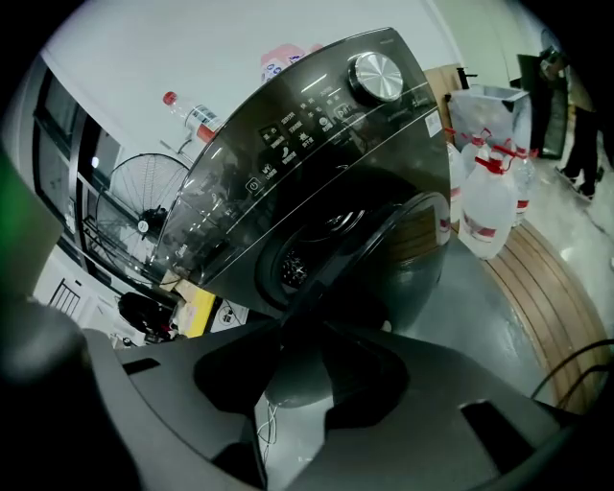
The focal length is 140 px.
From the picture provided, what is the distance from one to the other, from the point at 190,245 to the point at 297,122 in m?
0.251

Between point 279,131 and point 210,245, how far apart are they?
201 mm

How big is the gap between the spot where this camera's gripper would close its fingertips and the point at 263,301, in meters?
0.298

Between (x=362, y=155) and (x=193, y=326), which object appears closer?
(x=362, y=155)

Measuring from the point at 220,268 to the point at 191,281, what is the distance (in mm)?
114

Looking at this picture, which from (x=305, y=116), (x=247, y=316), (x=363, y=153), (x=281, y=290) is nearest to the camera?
(x=305, y=116)

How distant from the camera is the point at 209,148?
5.13 inches

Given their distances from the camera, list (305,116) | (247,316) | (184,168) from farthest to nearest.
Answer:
(247,316), (184,168), (305,116)

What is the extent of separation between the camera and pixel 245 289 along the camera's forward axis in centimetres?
32.0

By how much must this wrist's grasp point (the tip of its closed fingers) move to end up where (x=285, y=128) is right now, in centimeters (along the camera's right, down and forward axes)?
(-1.4, -18.5, 2.4)

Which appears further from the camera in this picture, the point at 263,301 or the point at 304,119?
the point at 263,301

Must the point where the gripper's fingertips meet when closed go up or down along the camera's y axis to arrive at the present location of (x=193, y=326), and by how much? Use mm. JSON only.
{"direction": "down", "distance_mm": 398}

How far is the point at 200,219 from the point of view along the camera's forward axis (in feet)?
0.614

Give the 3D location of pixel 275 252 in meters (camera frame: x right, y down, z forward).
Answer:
(-0.052, 0.008, 0.259)

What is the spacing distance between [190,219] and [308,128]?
0.206m

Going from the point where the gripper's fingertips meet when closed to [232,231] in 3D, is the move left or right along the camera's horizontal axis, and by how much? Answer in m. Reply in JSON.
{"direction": "left", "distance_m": 0.103}

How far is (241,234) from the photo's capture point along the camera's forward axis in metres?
0.214

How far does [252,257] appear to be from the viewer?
25.0 centimetres

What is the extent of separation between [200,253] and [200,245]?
23 millimetres

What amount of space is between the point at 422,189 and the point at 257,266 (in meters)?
0.339

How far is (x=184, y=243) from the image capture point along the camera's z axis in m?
0.213

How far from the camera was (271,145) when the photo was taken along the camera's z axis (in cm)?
14.0

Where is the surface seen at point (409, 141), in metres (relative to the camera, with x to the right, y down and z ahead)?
(0.148, -0.152, 0.150)

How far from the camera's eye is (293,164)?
0.157m

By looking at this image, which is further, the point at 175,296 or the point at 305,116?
the point at 175,296

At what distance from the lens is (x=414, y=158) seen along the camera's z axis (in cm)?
16.9

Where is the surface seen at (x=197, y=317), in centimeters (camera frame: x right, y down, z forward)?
(-62.2, 40.3, 67.9)
